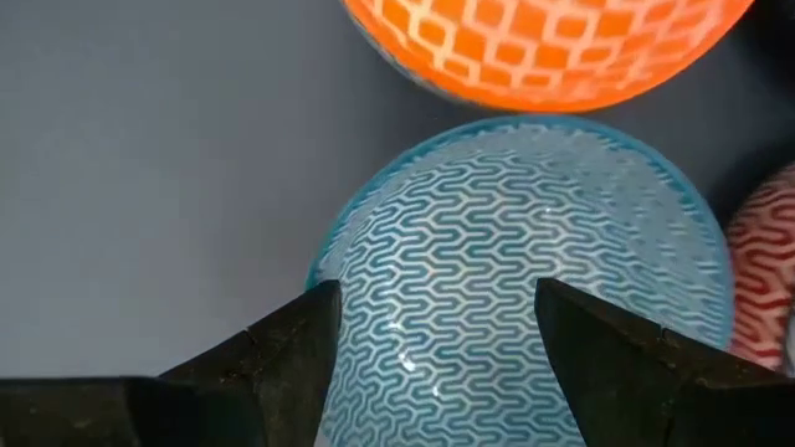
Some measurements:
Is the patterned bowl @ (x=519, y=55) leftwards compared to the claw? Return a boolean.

False

